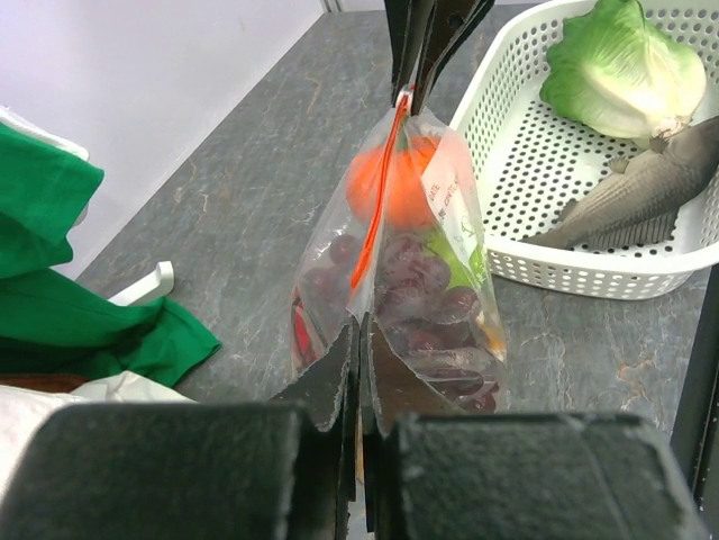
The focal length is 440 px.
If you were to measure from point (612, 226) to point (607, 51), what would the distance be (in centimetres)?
16.9

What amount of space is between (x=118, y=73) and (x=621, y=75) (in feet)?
2.070

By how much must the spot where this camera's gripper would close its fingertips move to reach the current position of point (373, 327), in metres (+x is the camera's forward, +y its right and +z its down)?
(-0.015, 0.004, -0.002)

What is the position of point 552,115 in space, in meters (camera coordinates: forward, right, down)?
(0.507, 0.215, -0.181)

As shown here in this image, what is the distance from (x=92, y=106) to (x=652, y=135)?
674mm

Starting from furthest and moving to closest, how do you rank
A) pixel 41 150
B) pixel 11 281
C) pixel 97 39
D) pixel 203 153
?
pixel 203 153
pixel 97 39
pixel 11 281
pixel 41 150

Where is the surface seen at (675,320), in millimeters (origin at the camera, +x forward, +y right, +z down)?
(345, 245, 38)

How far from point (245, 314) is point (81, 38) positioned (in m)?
0.434

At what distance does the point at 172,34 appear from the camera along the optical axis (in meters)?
0.662

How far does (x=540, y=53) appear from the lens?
51.9cm

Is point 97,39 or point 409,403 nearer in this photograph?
point 409,403

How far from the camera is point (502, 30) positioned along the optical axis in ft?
1.612

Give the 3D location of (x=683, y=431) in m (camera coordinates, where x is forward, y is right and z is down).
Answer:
(0.303, 0.221, 0.111)

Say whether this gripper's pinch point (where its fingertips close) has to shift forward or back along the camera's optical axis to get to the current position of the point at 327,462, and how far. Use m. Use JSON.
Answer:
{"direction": "back", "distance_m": 0.102}

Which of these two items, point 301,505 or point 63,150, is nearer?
point 301,505

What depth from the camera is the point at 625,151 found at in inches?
17.46

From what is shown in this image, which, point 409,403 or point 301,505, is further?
point 409,403

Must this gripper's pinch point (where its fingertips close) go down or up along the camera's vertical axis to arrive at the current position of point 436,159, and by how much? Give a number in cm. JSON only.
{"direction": "up", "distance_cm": 9.1}

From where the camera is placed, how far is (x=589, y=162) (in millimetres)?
451

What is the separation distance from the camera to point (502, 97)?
50.2 centimetres

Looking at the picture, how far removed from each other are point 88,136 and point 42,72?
8.8cm

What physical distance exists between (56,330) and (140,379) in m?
0.097

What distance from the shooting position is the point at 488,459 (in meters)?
0.031

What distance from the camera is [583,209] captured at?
39.5 centimetres

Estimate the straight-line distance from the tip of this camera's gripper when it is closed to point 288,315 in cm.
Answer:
33.0

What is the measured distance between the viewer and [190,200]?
64.2 cm

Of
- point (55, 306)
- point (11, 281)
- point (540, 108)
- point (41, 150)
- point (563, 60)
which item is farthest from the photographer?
point (540, 108)
